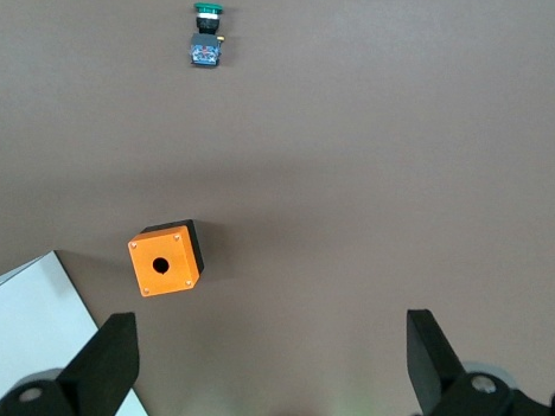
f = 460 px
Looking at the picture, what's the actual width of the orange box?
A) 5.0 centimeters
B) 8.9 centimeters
B) 8.9 centimeters
